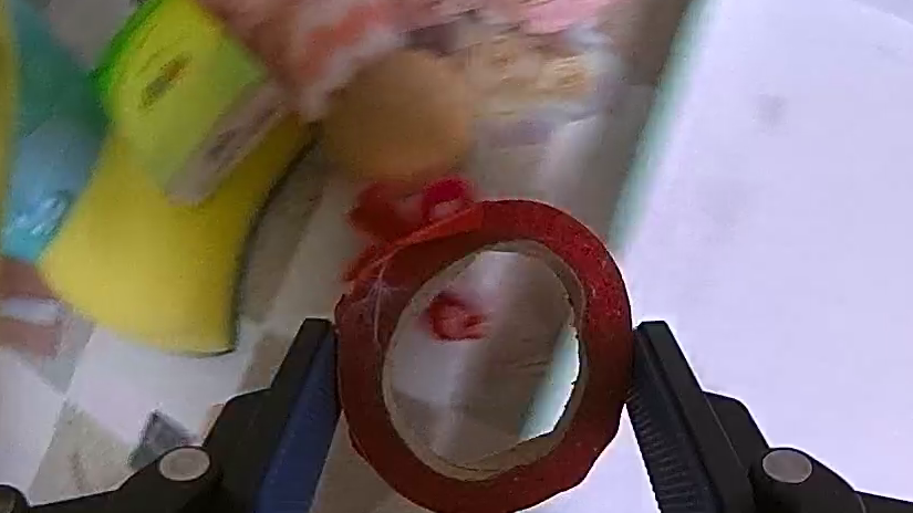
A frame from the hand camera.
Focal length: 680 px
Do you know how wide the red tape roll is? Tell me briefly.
roughly 2.1 inches
